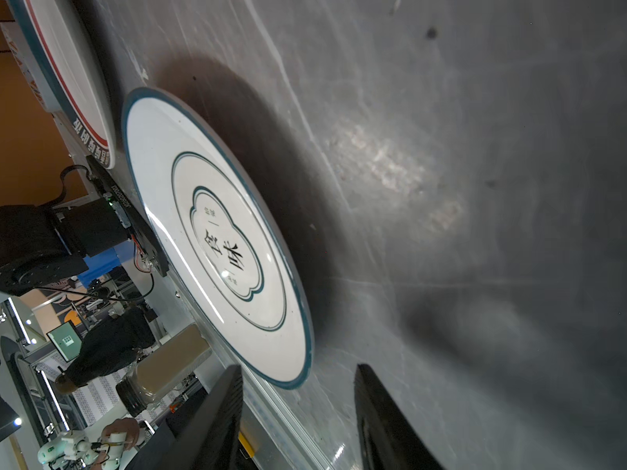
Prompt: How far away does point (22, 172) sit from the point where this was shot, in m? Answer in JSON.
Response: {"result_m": 0.486}

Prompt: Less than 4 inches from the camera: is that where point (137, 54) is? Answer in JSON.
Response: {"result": false}

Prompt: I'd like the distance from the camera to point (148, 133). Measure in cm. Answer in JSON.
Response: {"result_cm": 14.5}

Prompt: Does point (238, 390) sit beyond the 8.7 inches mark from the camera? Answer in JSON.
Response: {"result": false}

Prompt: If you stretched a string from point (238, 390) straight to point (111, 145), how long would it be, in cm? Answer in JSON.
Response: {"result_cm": 20.6}

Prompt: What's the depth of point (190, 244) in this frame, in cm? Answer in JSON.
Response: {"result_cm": 20.2}

